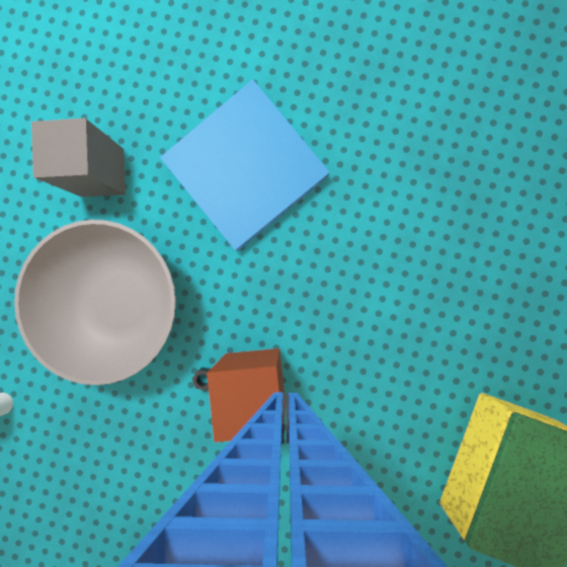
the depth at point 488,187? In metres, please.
It's about 0.213 metres away.

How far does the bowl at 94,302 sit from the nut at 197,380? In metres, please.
They're about 0.115 metres apart.

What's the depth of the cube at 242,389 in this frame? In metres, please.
Approximately 0.172 metres.

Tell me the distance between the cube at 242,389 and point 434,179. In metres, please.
Roughly 0.230 metres in a straight line.

